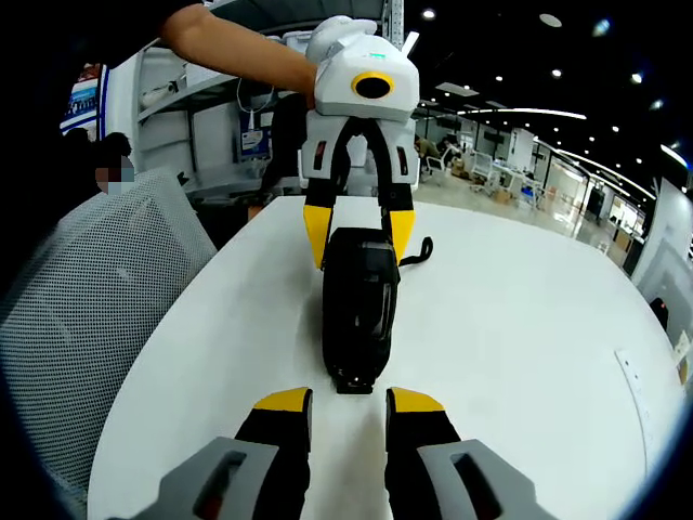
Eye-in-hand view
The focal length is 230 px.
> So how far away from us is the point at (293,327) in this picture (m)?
About 0.188 metres from the camera.
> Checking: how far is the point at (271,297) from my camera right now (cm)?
The camera is 21.8 centimetres from the point at (271,297).
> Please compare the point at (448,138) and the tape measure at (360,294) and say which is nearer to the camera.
The tape measure at (360,294) is closer to the camera.
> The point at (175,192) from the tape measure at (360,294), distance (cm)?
Just about 29.6 centimetres.
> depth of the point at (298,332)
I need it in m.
It's 0.184 metres away.
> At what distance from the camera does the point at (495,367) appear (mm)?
153 millimetres, roughly.
